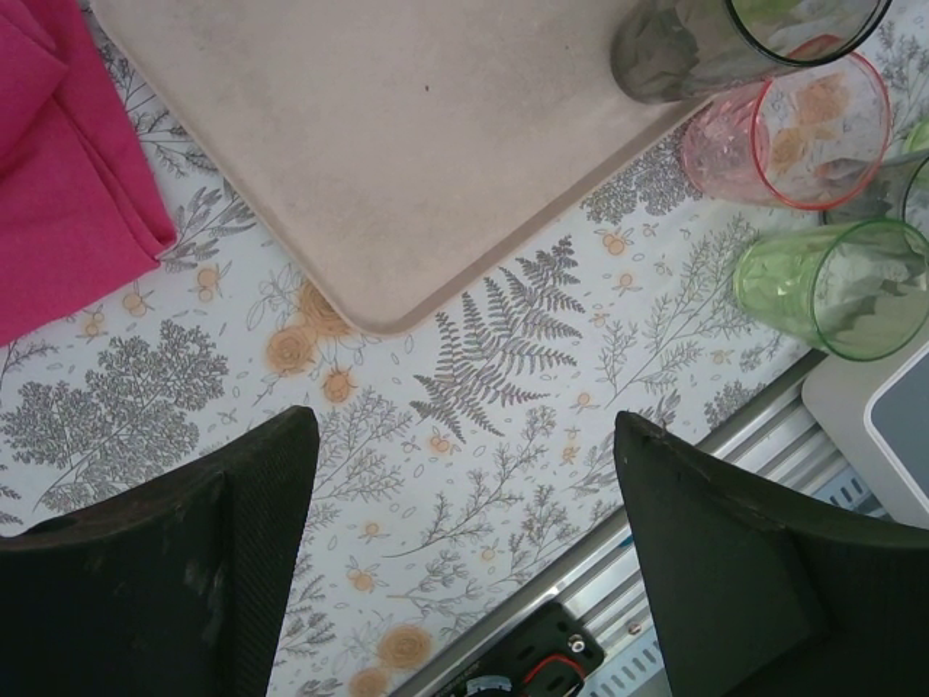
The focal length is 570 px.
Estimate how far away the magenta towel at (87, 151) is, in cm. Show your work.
True size ≈ 15.2 cm
Edge pixels: (87, 29), (87, 304)
Apparent size = 304 − 29 = 275 px
Depth = focal length × true size / apparent size = 570 × 15.2 / 275 = 31.5 cm
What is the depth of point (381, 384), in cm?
38.5
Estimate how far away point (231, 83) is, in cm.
33.1
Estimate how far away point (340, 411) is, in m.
0.385
